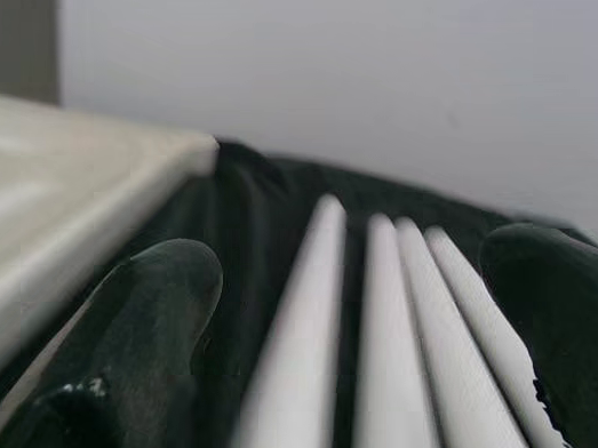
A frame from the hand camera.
If you measured from the camera, would point (156, 327) or point (438, 230) be closer?
1. point (438, 230) 2. point (156, 327)
Answer: 2.
Say the depth of point (535, 332).
1. 6 inches 2. 1 inch 3. 3 inches 4. 2 inches
Answer: 3.
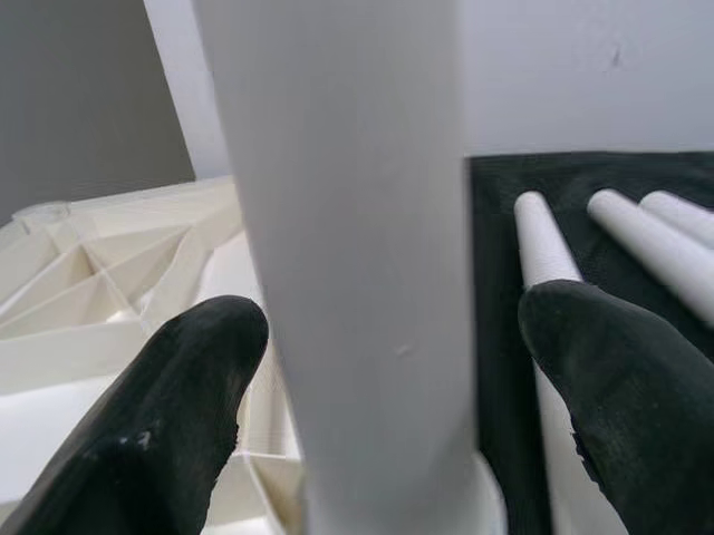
If you measured from the camera, would the upright table leg @ (346, 245) or point (135, 287) be closer?
1. the upright table leg @ (346, 245) 2. point (135, 287)
Answer: 1.
Say the depth of point (345, 404).
1. 6 inches 2. 3 inches
Answer: 2.
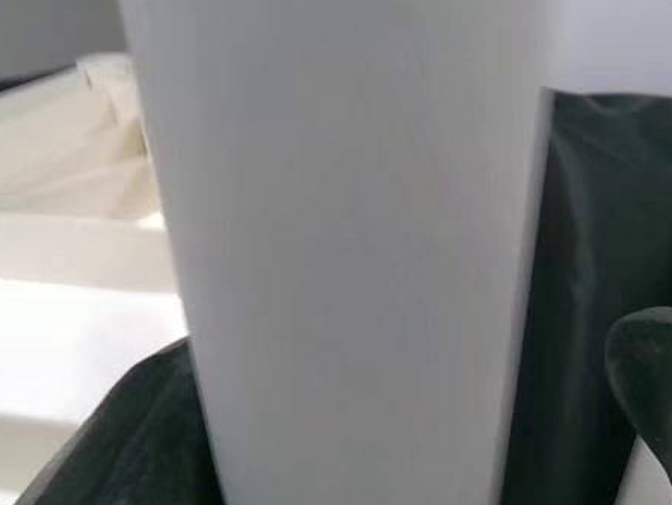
If you measured from the camera, would point (370, 475) or point (627, 386) be closer?
1. point (370, 475) 2. point (627, 386)
Answer: 1.
Say the depth of point (209, 439).
1. 3 inches 2. 2 inches
Answer: 1.
